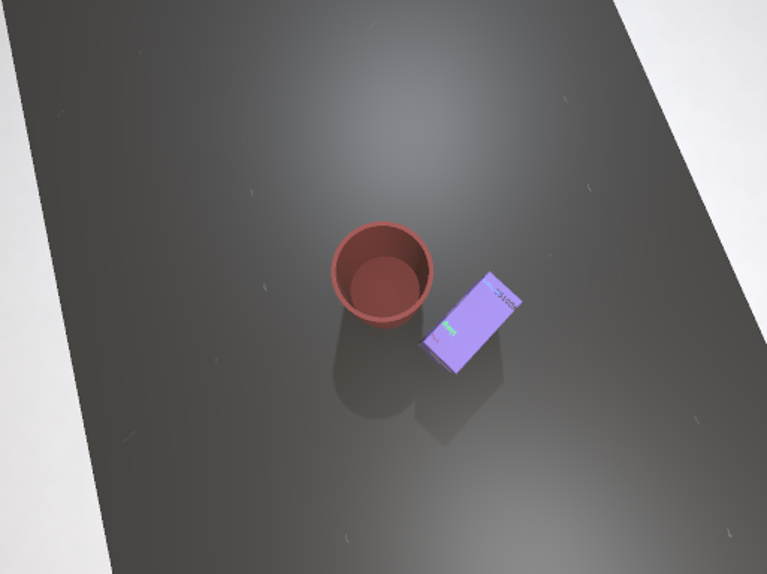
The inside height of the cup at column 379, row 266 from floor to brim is 12.3 cm.
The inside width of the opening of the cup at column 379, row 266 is 7.9 cm.
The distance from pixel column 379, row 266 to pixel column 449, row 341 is 14.7 cm.
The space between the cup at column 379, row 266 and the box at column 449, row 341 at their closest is 2.3 cm.
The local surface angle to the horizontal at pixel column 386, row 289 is 0°.
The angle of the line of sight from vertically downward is 8°.
